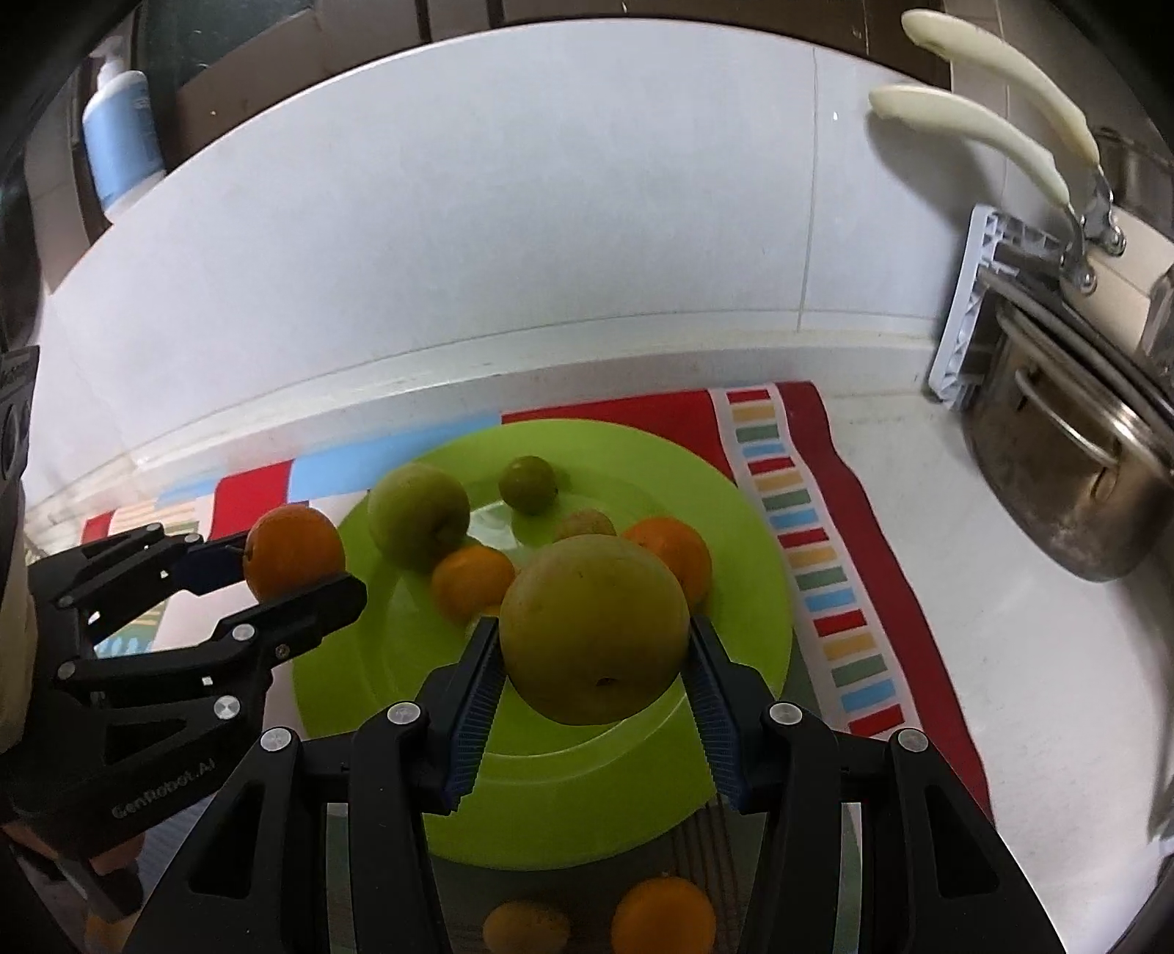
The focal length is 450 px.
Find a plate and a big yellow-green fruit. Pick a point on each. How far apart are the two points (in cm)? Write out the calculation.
Plate: pixel (560, 796), depth ≈ 13.0 cm
Big yellow-green fruit: pixel (593, 630), depth ≈ 9.5 cm
Gap across the image ≈ 7.2 cm
Depth gap = 13.0 - 9.5 = 3.5 cm
Distance = √(gap across the image² + depth gap²) = √(7.2² + 3.5²) = 8.0 cm
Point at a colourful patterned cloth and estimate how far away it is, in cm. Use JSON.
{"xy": [866, 664], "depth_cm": 16.1}
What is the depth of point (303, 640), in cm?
10.8
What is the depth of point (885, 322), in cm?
26.3
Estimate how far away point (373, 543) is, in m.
0.211
